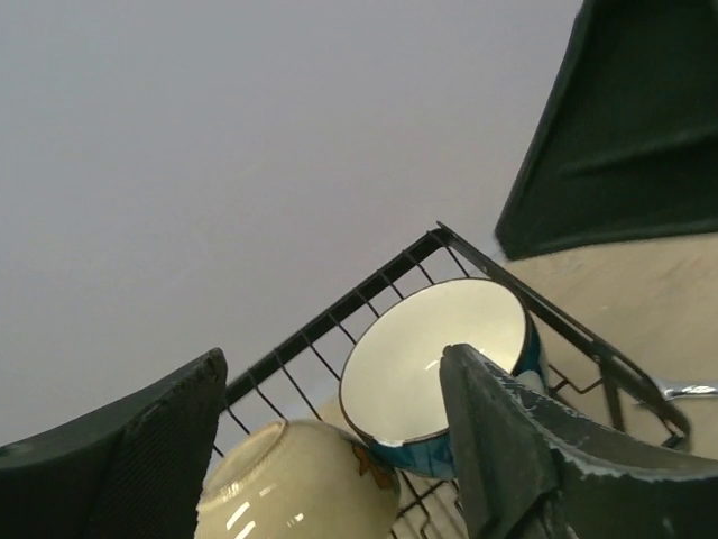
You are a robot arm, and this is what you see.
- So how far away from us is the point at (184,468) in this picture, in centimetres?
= 11.4
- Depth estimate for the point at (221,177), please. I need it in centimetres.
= 46.9
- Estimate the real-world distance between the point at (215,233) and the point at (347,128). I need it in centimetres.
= 17.1
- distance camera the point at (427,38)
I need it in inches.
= 19.2
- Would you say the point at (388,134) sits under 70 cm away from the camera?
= Yes
